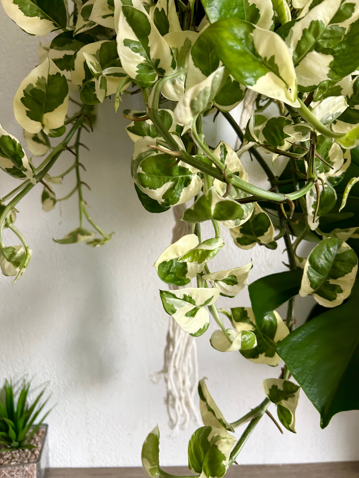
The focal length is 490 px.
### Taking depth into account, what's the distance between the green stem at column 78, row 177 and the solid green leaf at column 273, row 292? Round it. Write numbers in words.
Twelve inches.

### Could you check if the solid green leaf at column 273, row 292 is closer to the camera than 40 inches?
Yes.

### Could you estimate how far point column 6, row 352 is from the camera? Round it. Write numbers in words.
Twenty-nine inches.

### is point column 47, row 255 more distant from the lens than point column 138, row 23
Yes.

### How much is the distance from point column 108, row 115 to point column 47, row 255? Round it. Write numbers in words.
Nine inches.

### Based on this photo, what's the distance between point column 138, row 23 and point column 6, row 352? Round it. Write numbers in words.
Twenty-two inches.

